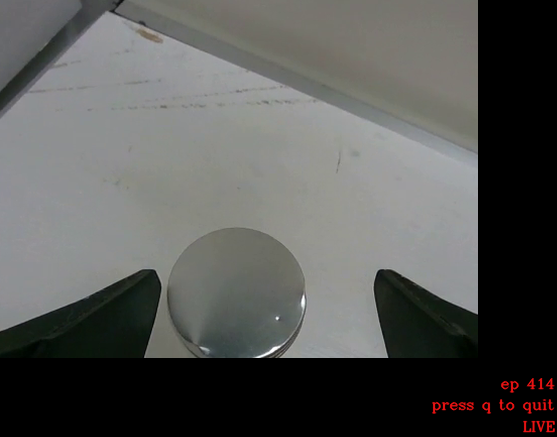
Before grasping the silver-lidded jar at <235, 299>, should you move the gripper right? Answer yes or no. no
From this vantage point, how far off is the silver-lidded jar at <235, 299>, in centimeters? Approximately 15.8 cm.
